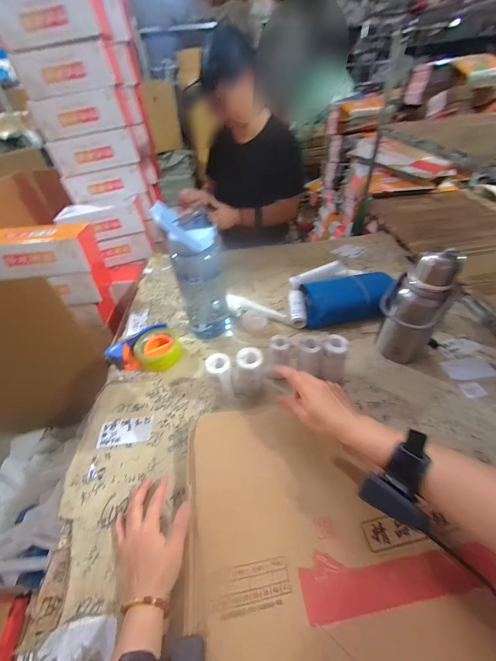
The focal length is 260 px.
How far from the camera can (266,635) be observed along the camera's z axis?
0.303 m

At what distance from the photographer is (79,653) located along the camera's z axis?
0.324m

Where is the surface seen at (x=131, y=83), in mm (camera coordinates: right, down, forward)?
(-472, -998, 1068)

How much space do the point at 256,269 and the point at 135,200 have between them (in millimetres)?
558

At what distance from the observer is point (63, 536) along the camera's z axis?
0.404 metres

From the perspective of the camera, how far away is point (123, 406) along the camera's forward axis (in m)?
0.561

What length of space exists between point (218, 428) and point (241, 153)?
42.33 inches

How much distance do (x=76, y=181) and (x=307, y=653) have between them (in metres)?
1.457

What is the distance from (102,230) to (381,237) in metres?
1.097

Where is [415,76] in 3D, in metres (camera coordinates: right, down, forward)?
(1.153, -1.750, 1.819)

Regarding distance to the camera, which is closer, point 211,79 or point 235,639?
point 235,639

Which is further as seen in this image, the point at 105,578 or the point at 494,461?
the point at 494,461

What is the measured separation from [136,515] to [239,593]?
17.5 centimetres

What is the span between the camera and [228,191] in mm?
1166

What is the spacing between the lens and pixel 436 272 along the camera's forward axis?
457mm

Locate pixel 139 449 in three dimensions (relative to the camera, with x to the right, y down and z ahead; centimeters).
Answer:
(-20.1, 22.0, 49.0)

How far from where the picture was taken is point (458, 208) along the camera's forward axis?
45.97 inches

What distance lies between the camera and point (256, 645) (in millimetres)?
298

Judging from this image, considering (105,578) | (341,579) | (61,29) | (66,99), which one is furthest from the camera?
(66,99)

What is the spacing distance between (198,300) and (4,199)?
122.1 centimetres

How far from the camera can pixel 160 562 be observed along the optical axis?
348 millimetres

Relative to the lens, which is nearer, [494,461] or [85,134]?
[494,461]

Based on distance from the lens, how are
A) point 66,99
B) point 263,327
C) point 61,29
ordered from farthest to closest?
point 66,99 > point 61,29 > point 263,327
